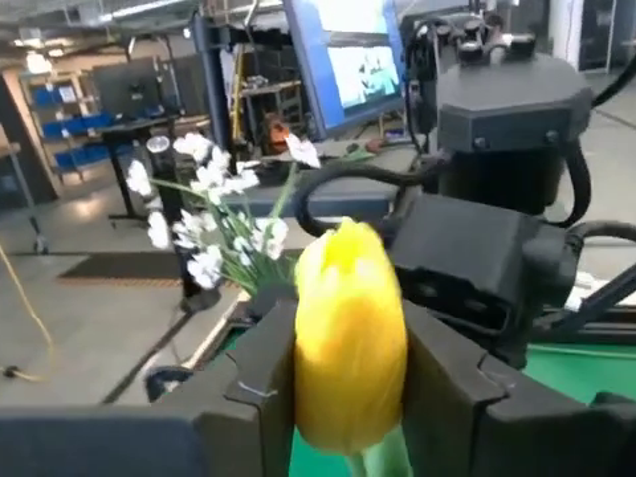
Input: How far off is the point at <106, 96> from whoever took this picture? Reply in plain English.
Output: Relative to the camera, the point at <106, 96> sits at a depth of 3.53 m.
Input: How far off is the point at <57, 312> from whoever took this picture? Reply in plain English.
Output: Relative to the camera, the point at <57, 312> sits at a depth of 2.67 m.
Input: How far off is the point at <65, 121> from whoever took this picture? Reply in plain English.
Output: Relative to the camera, the point at <65, 121> sits at a depth of 5.06 m.
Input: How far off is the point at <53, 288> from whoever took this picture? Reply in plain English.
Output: Relative to the camera, the point at <53, 288> sits at a depth of 3.02 m.
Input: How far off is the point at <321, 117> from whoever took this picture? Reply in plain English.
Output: Relative to the camera, the point at <321, 117> sits at a depth of 0.87 m.
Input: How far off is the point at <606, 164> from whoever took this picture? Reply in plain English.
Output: Relative to the camera, the point at <606, 164> sits at a depth of 3.79 m.
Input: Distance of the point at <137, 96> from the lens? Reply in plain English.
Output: The z-distance from the camera to the point at <137, 96> is 3.61 m.
